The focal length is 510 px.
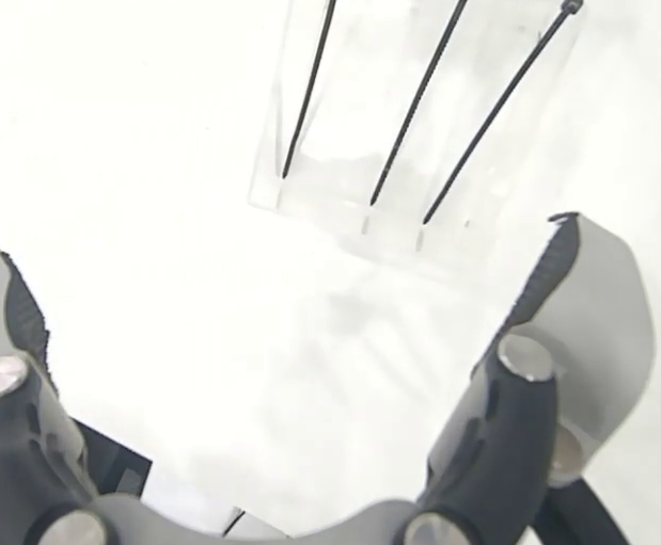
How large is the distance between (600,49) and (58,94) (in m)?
0.248

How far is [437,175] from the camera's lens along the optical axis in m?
0.212

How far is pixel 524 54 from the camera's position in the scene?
0.624 ft

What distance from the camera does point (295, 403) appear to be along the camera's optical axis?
0.868 ft

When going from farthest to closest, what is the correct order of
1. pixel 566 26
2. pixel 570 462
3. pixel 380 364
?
pixel 380 364 > pixel 566 26 > pixel 570 462

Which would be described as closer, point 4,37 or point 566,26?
point 566,26

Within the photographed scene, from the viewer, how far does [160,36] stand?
8.29 inches

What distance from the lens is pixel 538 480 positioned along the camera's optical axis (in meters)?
0.071

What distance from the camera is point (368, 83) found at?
203mm

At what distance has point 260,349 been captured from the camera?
258 mm

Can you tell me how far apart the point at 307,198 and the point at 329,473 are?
5.93 inches

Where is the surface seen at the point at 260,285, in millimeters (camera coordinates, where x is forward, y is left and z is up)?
(246, 36, -5)

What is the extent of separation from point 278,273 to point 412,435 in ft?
0.344

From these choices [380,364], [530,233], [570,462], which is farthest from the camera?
[380,364]

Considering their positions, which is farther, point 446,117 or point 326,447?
point 326,447

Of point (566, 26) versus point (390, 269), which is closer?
point (566, 26)

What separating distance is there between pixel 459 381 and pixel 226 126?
6.44 inches

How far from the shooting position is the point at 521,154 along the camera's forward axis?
0.669ft

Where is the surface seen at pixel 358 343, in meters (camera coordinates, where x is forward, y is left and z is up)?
(0.246, -0.013, -0.033)

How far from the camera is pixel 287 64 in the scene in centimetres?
20.6

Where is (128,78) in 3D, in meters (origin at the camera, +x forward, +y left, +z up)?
(0.220, 0.100, 0.098)

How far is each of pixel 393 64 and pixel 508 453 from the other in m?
0.171

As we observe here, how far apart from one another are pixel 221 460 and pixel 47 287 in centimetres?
14.7
